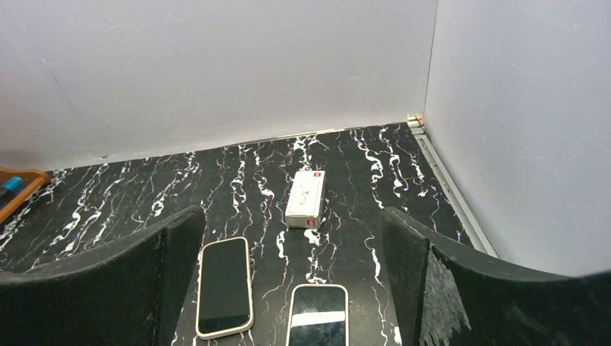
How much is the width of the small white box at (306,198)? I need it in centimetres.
around 6.0 cm
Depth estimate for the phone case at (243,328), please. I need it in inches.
around 15.7 in
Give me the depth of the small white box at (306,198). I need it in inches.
around 20.8 in
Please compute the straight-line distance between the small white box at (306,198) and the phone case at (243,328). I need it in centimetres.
around 21.9 cm
